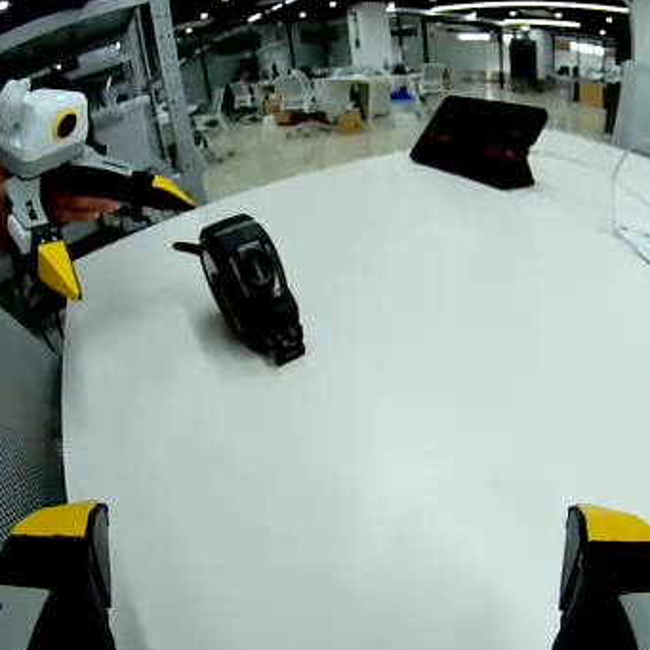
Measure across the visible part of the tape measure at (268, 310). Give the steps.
Actual size: about 11.3 cm
Edge pixels: (210, 226), (300, 356)
Size in pixels = sqrt((300 - 210)^2 + (356 - 226)^2) = 158 px
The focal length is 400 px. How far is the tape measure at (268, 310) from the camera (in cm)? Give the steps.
Distance from the camera = focal length * actual size / size in pixels = 400 * 11.3 / 158 = 28.6 cm
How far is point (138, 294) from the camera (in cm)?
38.9
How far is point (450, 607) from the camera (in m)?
0.137
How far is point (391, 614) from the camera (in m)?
0.138
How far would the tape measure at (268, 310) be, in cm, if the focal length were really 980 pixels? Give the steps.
Distance from the camera = focal length * actual size / size in pixels = 980 * 11.3 / 158 = 70.1 cm
